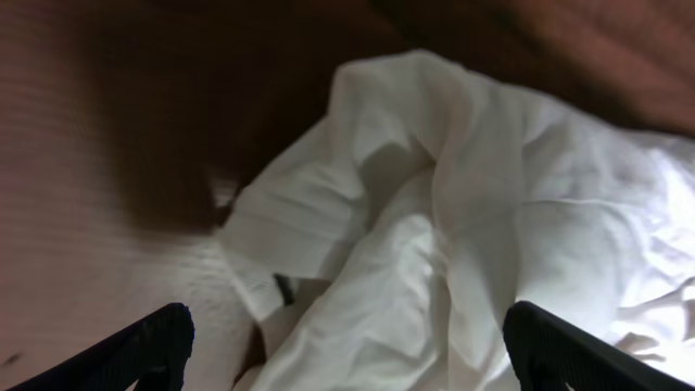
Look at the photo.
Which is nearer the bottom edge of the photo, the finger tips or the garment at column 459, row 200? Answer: The finger tips are nearer the bottom of the photo than the garment at column 459, row 200.
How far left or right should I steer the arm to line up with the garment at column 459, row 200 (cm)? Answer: Should be 3.0 centimeters to the right.
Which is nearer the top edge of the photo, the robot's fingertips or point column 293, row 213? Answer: Point column 293, row 213 is closer to the top edge than the robot's fingertips.
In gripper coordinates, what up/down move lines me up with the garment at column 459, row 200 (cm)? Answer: You'd move 2.9 centimeters up.
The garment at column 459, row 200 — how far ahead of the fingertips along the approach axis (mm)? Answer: I'd say 14 millimeters.
